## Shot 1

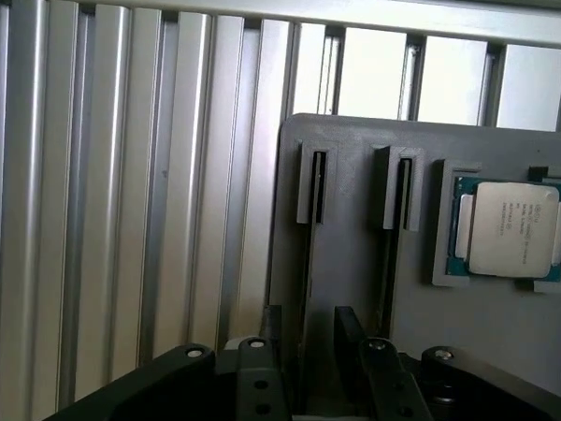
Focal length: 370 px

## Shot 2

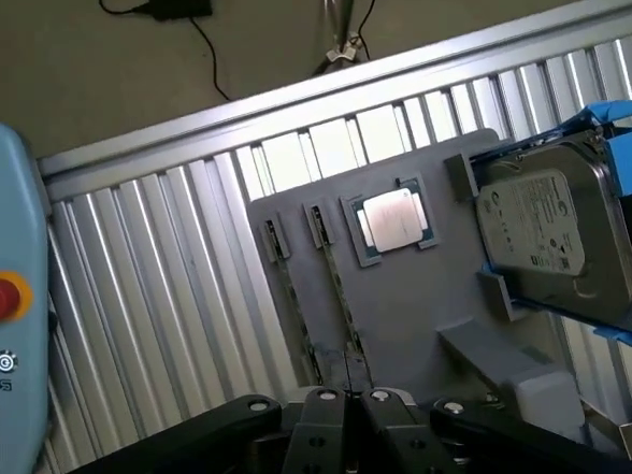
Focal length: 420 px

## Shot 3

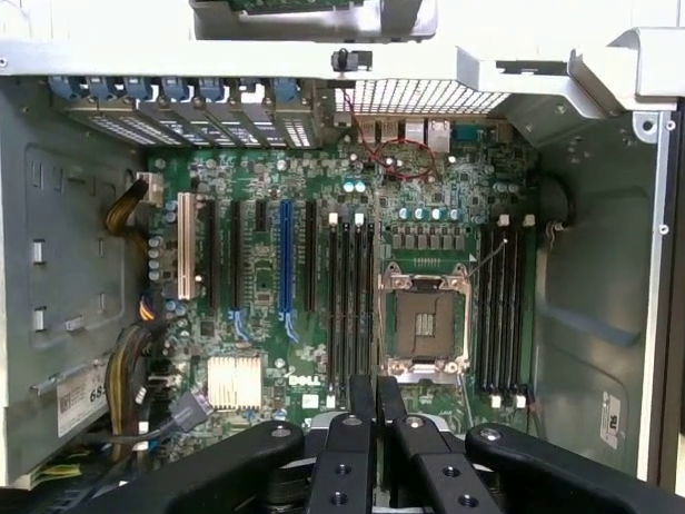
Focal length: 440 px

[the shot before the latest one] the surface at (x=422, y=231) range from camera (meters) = 0.325
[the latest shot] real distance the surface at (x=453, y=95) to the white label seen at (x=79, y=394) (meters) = 0.304
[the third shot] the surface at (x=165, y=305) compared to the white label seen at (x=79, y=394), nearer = white label seen at (x=79, y=394)
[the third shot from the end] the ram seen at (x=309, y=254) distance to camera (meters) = 0.171
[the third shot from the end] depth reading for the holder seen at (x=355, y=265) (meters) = 0.178
